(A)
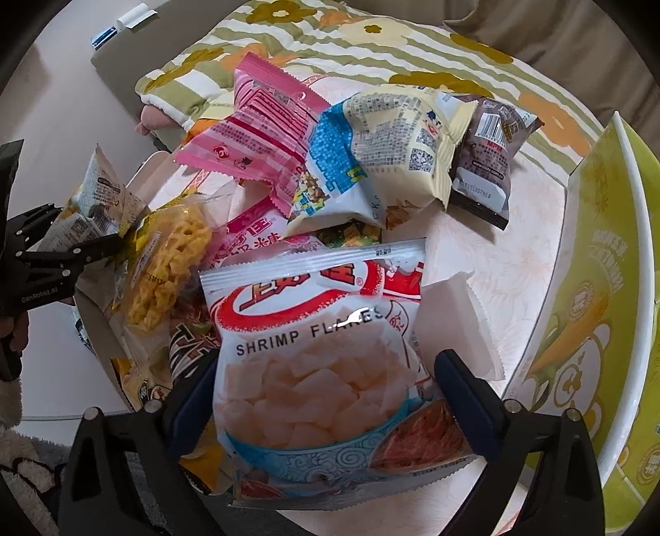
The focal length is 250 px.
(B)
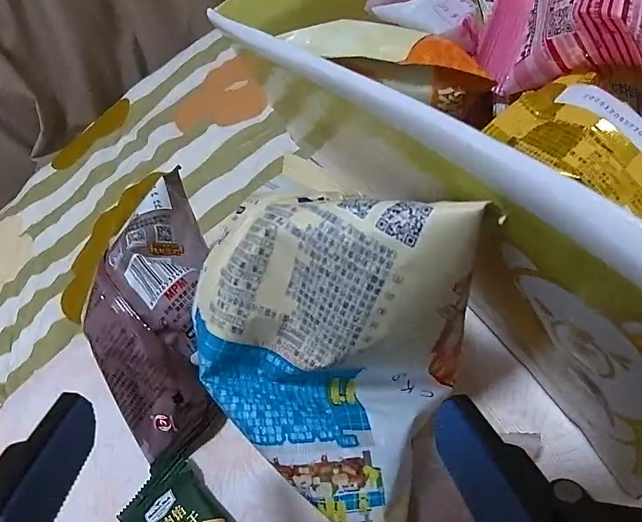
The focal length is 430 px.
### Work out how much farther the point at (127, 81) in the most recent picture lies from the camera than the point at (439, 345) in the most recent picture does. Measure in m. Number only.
1.071

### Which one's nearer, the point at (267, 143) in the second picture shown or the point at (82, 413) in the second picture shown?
point at (82, 413) in the second picture shown

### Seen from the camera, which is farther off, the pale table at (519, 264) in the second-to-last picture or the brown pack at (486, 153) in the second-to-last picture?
pale table

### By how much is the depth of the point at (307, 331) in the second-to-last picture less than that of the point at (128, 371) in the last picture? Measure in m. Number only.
0.105

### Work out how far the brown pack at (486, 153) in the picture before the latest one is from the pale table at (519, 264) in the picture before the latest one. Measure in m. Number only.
0.094

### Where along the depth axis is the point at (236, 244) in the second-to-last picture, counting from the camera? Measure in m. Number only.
0.164

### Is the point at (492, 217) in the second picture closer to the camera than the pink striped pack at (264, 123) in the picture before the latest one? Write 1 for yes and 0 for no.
1

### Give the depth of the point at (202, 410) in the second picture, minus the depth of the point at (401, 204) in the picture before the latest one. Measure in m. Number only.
0.080

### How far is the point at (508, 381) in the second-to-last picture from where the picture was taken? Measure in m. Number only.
0.145

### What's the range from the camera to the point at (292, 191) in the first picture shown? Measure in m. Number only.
0.165

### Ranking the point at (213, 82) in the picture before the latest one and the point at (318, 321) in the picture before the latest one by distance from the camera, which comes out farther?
point at (213, 82) in the picture before the latest one

